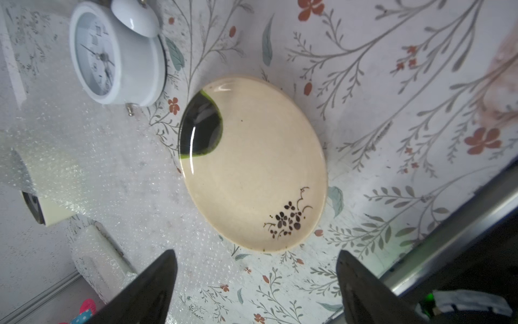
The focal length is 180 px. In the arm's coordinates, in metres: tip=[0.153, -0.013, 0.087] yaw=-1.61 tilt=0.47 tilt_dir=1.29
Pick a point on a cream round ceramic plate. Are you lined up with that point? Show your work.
Cream round ceramic plate: pixel (252, 161)
Where the gripper would land: (295, 193)
Offset right in the picture ≈ -0.044 m
Offset up in the picture ≈ 0.018 m
Picture right, in the arm's axes = (cos(yaw), sin(yaw)) = (cos(-1.61), sin(-1.61)) = (-0.039, -0.999)
Picture up, in the arm's axes = (-sin(yaw), cos(yaw)) = (0.999, -0.039)
Move = offset right · picture right + offset up · picture up = -0.044 · (-0.039, -0.999) + 0.018 · (0.999, -0.039) = (0.020, 0.043) m
Goal = tip + move = (0.153, -0.013) + (0.020, 0.043) = (0.173, 0.030) m
Length of the move = √(0.020² + 0.043²) = 0.047 m
Lined up (within 0.02 m)? 0.047 ≥ 0.02, so no
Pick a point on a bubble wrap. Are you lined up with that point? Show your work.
Bubble wrap: pixel (92, 153)
Where the gripper would land: (295, 193)
Offset right in the picture ≈ -0.383 m
Offset up in the picture ≈ -0.028 m, ignoring height (the point only appears above the landing spot because of the viewpoint)
Picture right, in the arm's axes = (cos(yaw), sin(yaw)) = (cos(-1.61), sin(-1.61)) = (-0.039, -0.999)
Picture up, in the arm's axes = (-sin(yaw), cos(yaw)) = (0.999, -0.039)
Move = offset right · picture right + offset up · picture up = -0.383 · (-0.039, -0.999) + (-0.028) · (0.999, -0.039) = (-0.013, 0.384) m
Goal = tip + move = (0.153, -0.013) + (-0.013, 0.384) = (0.140, 0.371) m
Length of the move = √((-0.013)² + 0.384²) = 0.384 m
Lined up (within 0.02 m)? 0.384 ≥ 0.02, so no
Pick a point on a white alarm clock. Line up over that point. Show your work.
White alarm clock: pixel (116, 46)
Where the gripper would land: (295, 193)
Offset right in the picture ≈ -0.154 m
Offset up in the picture ≈ 0.110 m
Picture right, in the arm's axes = (cos(yaw), sin(yaw)) = (cos(-1.61), sin(-1.61)) = (-0.039, -0.999)
Picture up, in the arm's axes = (-sin(yaw), cos(yaw)) = (0.999, -0.039)
Move = offset right · picture right + offset up · picture up = -0.154 · (-0.039, -0.999) + 0.110 · (0.999, -0.039) = (0.116, 0.150) m
Goal = tip + move = (0.153, -0.013) + (0.116, 0.150) = (0.269, 0.137) m
Length of the move = √(0.116² + 0.150²) = 0.190 m
Lined up before the move (within 0.02 m)? 0.190 ≥ 0.02, so no
